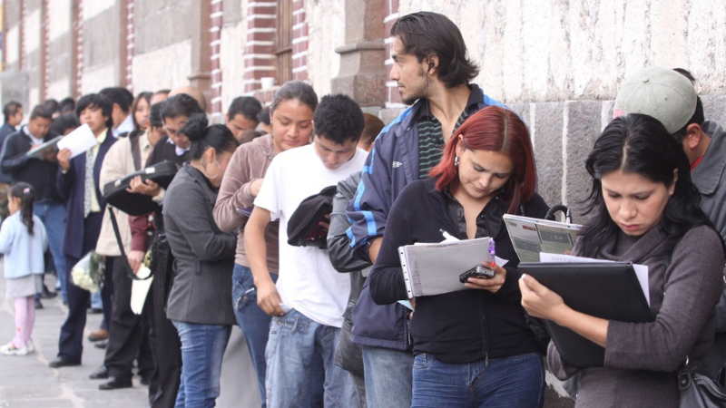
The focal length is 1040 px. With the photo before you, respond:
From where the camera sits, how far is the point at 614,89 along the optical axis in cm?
464

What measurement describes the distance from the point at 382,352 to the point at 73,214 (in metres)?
5.66

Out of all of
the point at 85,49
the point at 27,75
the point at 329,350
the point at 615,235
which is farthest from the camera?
the point at 27,75

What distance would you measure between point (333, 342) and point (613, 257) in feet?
6.28

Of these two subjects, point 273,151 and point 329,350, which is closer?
point 329,350

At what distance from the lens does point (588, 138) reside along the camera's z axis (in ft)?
15.3

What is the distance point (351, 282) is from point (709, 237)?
1.78 meters

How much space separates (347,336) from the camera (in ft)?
13.4

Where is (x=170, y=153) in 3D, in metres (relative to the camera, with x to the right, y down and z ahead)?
(-1.33, -0.35, 7.15)

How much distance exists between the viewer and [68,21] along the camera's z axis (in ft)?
73.5

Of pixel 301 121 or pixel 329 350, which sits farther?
pixel 301 121

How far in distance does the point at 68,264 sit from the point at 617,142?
676 centimetres

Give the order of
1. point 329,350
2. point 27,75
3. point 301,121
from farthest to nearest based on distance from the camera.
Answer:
point 27,75 > point 301,121 > point 329,350

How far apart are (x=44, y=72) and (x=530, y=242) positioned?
24.8 meters

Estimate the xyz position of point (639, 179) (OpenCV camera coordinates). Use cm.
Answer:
(76, -7, 287)

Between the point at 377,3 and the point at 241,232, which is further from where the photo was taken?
the point at 377,3

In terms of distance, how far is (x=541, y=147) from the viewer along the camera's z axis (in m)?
5.12

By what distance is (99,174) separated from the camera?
28.1 feet

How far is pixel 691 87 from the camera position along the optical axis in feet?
10.7

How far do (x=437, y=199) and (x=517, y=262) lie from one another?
337 mm

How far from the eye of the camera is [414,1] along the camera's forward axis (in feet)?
23.0

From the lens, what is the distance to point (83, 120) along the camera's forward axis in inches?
345

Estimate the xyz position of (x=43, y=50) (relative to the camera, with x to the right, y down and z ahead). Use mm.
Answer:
(-8039, -3865, 26125)
